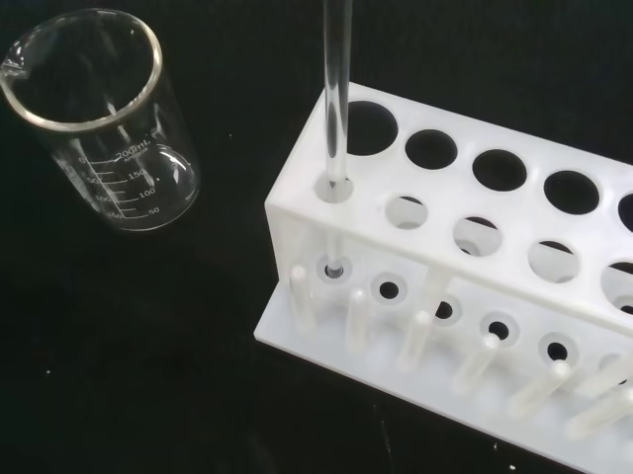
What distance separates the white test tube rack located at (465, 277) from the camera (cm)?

Approximately 22.7 centimeters.

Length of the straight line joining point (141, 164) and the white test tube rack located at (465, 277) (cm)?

Approximately 15.6 centimeters.

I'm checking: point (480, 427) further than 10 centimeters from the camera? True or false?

True.

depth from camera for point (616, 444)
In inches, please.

Approximately 10.7 inches.

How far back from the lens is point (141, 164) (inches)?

Approximately 11.1 inches.

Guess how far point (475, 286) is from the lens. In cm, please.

Approximately 30.8 centimeters.

